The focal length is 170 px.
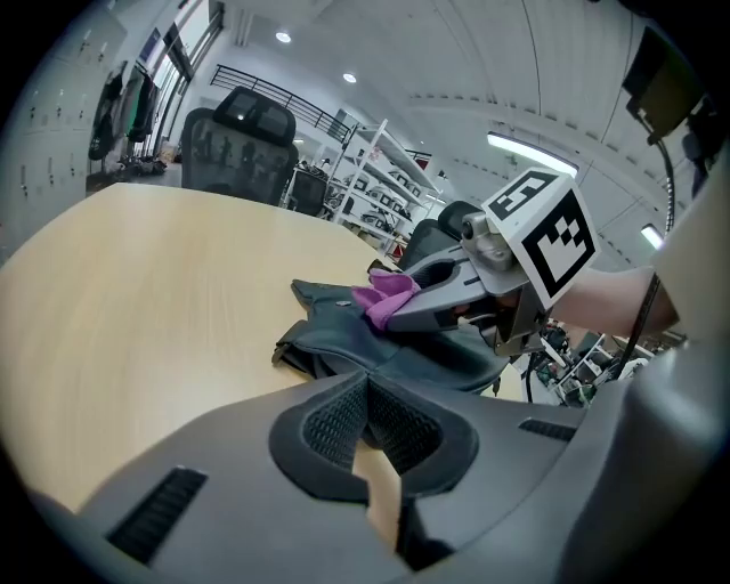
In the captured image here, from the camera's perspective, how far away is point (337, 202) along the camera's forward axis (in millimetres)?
2296

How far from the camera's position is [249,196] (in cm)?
61.1

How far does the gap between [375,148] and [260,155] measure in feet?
6.418

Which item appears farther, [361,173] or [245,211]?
[361,173]

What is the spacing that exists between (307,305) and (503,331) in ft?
0.752

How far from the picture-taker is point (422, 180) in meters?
2.842

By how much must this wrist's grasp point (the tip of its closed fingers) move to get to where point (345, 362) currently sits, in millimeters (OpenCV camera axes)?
(-24, 4, 21)

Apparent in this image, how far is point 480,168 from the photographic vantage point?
9.520 ft

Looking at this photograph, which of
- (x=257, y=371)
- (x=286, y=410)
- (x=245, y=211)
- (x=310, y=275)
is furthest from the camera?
(x=245, y=211)

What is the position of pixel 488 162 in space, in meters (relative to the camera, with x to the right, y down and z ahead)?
(2.476, -2.591, 2.542)

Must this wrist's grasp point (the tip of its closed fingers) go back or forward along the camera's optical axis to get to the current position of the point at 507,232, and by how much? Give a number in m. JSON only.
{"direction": "back", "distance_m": 0.025}

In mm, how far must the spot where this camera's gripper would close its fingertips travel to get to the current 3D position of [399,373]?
33

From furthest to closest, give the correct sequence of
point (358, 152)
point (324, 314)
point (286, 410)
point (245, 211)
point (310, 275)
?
point (358, 152), point (245, 211), point (310, 275), point (324, 314), point (286, 410)

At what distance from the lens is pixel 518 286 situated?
0.090m

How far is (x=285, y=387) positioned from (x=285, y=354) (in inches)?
1.15

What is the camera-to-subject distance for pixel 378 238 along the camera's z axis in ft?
9.748

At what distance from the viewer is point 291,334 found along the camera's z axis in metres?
0.145

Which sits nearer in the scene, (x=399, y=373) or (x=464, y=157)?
(x=399, y=373)

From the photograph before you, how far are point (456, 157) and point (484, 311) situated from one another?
4.639 m

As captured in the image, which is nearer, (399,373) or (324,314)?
(399,373)

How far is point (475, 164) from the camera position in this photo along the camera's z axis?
9.541ft

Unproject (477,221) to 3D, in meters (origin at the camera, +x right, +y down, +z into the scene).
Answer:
(0.094, -0.059, 0.125)

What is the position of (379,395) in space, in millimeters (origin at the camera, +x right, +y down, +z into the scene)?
(8, 61, 91)

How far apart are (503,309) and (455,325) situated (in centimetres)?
4.0

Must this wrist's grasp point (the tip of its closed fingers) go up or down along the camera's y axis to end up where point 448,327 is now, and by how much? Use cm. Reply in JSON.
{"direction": "up", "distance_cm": 2.3}

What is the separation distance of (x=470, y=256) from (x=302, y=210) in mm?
2413

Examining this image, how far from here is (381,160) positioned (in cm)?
211.4
